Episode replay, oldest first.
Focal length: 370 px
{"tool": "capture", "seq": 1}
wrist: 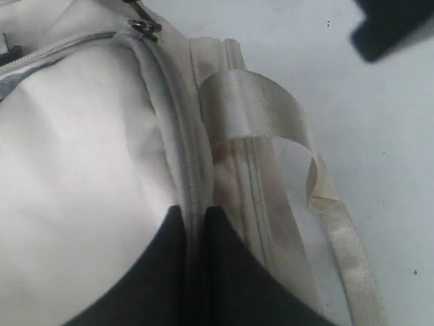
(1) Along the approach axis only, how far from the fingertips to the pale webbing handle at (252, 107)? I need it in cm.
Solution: 3.9 centimeters
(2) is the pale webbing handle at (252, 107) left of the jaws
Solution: no
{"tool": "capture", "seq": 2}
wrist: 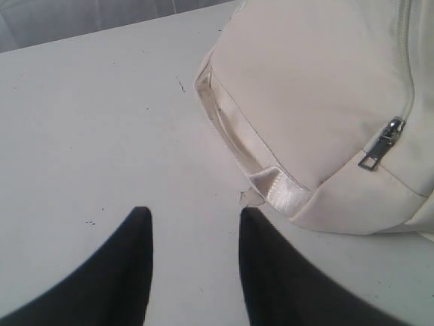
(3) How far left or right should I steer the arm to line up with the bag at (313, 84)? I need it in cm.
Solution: right by 9.3 centimeters
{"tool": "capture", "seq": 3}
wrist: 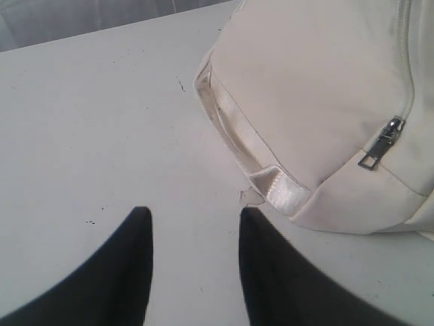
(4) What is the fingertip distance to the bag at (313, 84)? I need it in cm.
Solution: 20.4 centimeters
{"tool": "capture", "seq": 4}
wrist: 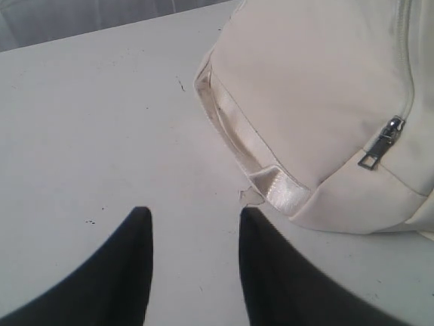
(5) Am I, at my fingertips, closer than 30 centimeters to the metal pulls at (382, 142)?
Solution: yes
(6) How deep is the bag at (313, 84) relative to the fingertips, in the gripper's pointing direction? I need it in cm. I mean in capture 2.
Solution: 18.2 centimeters
